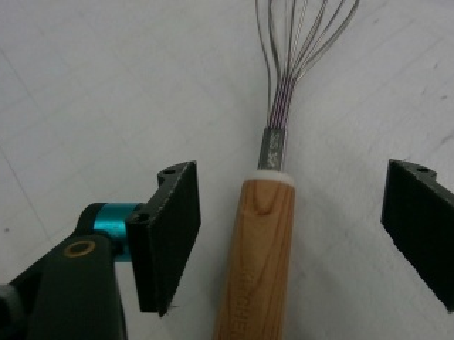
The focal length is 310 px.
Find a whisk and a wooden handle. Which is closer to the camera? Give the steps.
Whisk: pixel (302, 24), depth ~ 17.4 cm
Wooden handle: pixel (251, 308), depth ~ 9.5 cm
Comparison: 9.5 < 17.4
Closer to the camera: wooden handle
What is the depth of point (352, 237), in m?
0.124
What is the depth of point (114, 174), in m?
0.139
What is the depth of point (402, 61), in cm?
16.1
